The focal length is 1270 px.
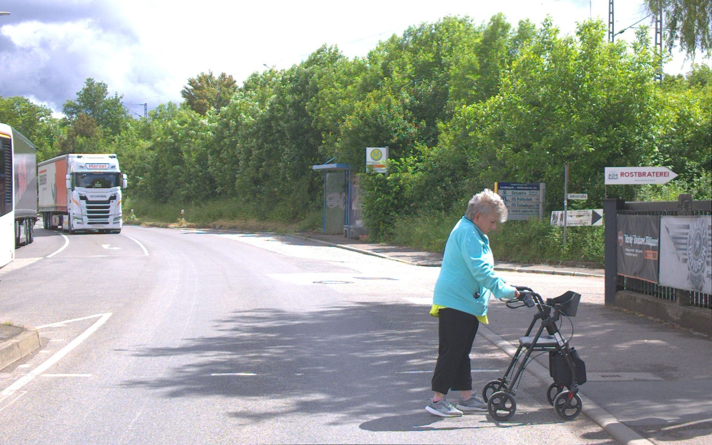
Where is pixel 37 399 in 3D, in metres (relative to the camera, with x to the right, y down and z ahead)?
(-2.39, 1.36, 9.61)

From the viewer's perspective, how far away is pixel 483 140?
37.7 meters

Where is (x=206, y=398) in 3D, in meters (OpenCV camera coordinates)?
(-1.12, 1.36, 9.66)

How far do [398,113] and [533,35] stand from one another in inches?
261

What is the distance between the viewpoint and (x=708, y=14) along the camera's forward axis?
2052cm

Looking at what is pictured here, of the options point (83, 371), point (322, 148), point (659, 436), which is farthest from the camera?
point (322, 148)

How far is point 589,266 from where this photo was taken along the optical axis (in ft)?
108

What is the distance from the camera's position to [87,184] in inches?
2484

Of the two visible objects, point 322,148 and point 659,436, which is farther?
point 322,148

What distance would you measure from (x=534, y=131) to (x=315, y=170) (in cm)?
2696

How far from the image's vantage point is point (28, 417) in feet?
28.9

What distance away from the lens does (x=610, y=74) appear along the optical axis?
35.0m

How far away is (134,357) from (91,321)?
12.8 ft

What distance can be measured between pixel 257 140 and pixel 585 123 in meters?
40.3

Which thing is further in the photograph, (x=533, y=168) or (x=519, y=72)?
(x=519, y=72)

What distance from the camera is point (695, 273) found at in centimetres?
1385

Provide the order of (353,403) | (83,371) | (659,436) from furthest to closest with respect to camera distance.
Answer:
(83,371) > (353,403) > (659,436)

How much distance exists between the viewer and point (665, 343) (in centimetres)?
1270

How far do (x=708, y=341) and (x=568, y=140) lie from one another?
77.8 feet

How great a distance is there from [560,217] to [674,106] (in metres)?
4.37

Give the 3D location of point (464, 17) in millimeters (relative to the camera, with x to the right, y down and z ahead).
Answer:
(4336, -7780, 49674)

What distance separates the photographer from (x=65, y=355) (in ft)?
40.3

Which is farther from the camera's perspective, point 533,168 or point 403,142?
point 403,142
